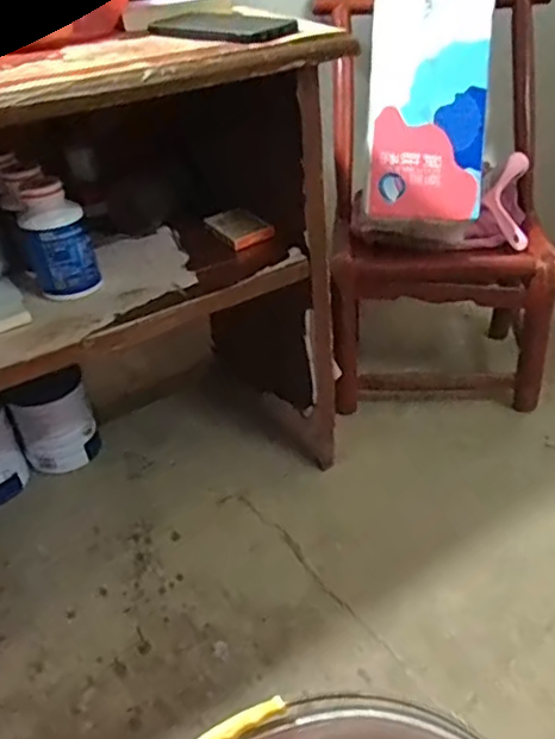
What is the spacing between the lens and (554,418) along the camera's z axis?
1158mm

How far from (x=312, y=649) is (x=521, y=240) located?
702 mm

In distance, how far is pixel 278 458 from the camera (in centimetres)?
115.0

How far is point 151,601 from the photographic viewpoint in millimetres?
969

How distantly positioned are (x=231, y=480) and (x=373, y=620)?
0.34 m

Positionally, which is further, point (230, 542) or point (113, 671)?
point (230, 542)

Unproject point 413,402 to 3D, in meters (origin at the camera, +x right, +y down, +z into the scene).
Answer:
(0.257, 0.064, 1.238)

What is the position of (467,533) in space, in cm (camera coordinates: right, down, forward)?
(30.6, 26.5, 104.7)

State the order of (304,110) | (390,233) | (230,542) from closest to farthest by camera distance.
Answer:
1. (304,110)
2. (230,542)
3. (390,233)

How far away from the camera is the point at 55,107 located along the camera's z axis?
2.068 ft

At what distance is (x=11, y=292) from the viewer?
887 mm

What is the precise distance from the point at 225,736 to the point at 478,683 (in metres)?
0.42

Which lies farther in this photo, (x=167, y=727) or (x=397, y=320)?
(x=397, y=320)

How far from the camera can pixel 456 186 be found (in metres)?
1.01

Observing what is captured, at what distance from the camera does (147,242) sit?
974mm

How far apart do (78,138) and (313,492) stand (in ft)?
2.14

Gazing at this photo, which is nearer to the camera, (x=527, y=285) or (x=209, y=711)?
(x=209, y=711)

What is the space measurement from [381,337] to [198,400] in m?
0.44

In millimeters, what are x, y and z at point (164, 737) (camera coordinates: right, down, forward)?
(-136, 450, 818)

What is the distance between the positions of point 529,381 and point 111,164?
768 mm

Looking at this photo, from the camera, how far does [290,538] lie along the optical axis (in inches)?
40.31

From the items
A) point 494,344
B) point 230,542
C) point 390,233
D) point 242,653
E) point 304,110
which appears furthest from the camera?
point 494,344

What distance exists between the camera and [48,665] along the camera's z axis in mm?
912
